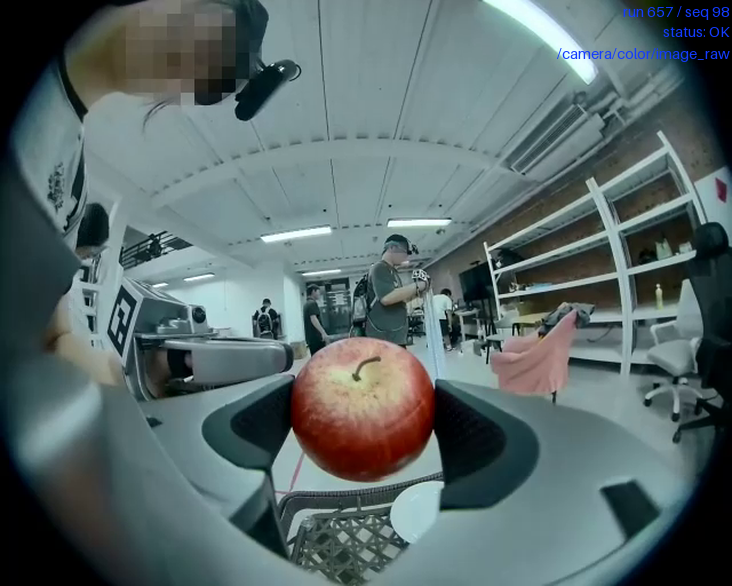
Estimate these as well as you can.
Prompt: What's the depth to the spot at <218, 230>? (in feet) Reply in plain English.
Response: The spot at <218, 230> sits about 7.7 feet away.

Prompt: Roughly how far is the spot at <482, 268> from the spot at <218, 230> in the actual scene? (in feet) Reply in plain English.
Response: roughly 15.9 feet

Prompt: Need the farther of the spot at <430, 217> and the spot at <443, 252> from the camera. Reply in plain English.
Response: Looks like the spot at <443, 252>.

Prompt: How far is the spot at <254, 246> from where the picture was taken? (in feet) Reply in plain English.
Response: 10.4 feet or so.

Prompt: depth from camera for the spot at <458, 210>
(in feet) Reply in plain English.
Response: Close to 9.5 feet.

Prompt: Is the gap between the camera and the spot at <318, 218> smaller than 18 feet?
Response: yes

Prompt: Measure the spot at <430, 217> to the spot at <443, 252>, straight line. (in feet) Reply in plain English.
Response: Somewhere around 5.8 feet.

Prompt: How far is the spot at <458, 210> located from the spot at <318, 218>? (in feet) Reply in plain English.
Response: About 8.4 feet.

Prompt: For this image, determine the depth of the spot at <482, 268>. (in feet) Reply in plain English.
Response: Close to 9.5 feet.

